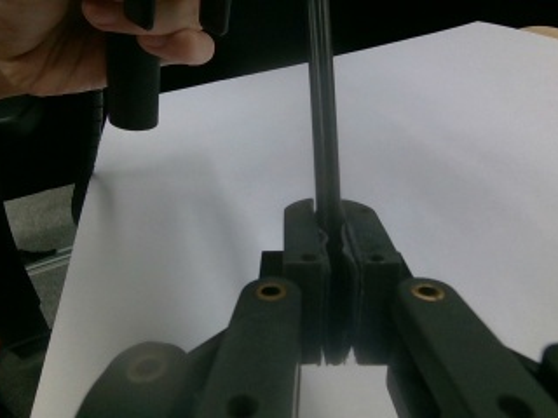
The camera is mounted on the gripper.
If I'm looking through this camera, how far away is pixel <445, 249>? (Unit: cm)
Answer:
The camera is 19.9 centimetres from pixel <445, 249>.
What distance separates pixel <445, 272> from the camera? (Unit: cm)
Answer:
About 18.7 centimetres from the camera.
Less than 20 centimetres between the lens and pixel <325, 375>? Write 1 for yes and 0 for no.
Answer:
1
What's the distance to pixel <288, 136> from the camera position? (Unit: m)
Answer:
Maybe 0.325 metres.
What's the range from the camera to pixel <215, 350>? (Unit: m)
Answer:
Maybe 0.064 metres.
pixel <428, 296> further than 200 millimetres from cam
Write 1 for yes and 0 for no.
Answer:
0
